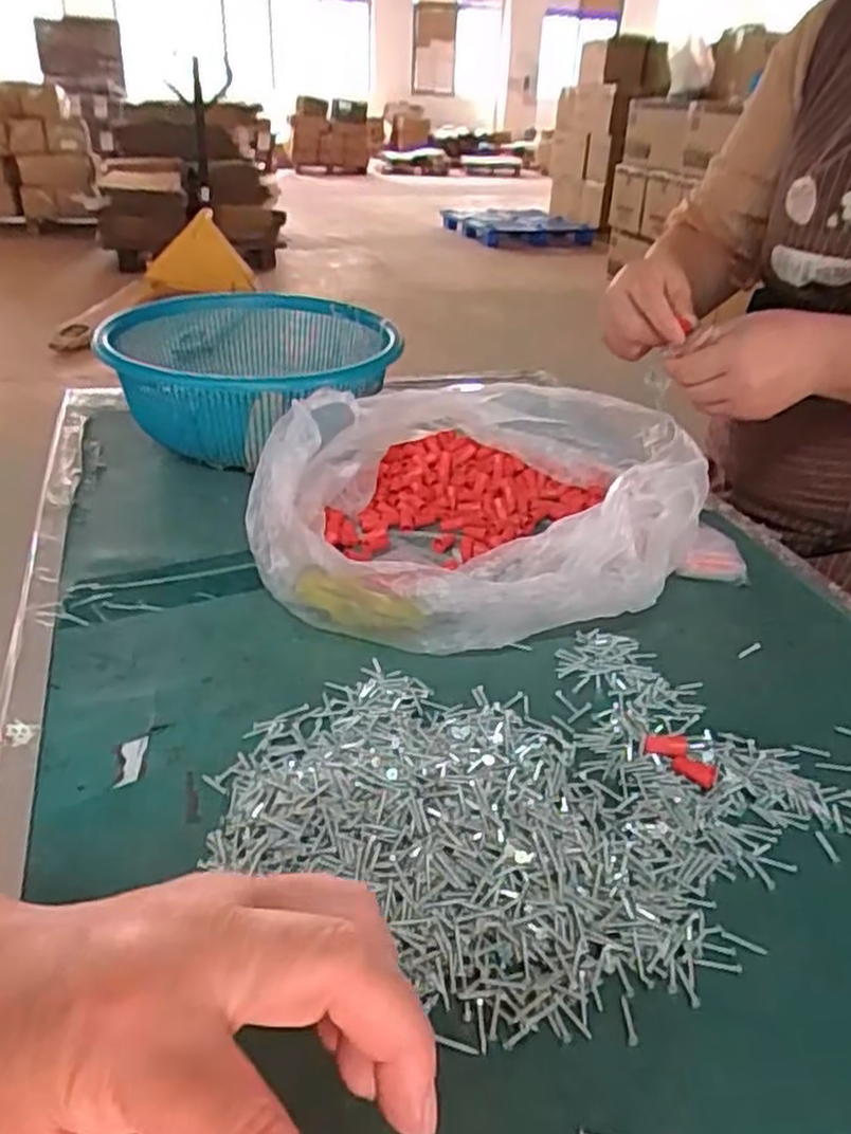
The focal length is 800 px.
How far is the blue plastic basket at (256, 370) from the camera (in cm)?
83.9
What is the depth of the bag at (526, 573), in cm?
64.3
